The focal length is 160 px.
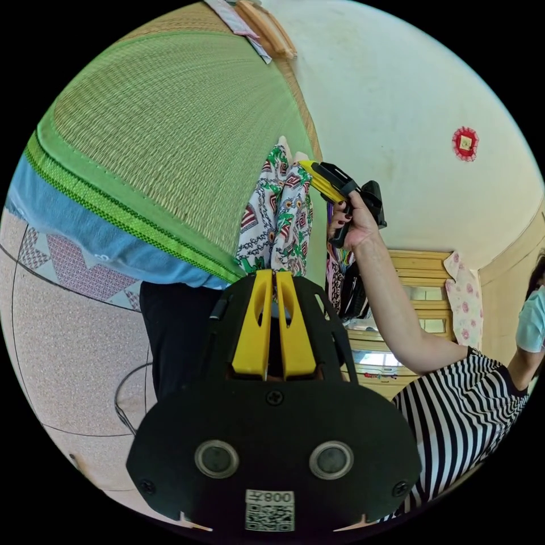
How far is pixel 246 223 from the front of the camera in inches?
9.03

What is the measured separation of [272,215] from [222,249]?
0.130 meters

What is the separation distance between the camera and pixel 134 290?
23.25 inches

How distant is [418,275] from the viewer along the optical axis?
5.089 ft

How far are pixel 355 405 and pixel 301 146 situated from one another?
2.583 ft

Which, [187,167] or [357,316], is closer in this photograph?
[187,167]

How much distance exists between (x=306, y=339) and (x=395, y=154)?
144.1 centimetres

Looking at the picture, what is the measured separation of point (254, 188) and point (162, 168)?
0.589 feet

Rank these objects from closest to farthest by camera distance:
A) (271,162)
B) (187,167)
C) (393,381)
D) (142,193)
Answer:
(142,193)
(187,167)
(271,162)
(393,381)

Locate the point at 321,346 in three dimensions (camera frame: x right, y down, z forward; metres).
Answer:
(0.022, 0.033, 0.070)

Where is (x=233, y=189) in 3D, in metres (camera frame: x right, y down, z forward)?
(-0.061, -0.129, 0.212)

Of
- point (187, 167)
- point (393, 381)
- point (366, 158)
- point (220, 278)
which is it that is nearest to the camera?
point (187, 167)

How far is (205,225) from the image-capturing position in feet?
0.558

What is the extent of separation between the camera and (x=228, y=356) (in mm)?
65

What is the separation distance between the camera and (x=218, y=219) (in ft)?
0.623

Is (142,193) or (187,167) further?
(187,167)

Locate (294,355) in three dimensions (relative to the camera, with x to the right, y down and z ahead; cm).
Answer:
(0.9, 3.5, 6.7)

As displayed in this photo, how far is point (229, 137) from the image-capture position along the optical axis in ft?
0.622

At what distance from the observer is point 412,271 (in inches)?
62.94

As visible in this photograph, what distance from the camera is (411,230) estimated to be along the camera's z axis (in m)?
1.381

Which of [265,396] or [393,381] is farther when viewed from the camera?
[393,381]

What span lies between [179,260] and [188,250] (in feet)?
0.066

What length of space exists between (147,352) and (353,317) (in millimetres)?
1724
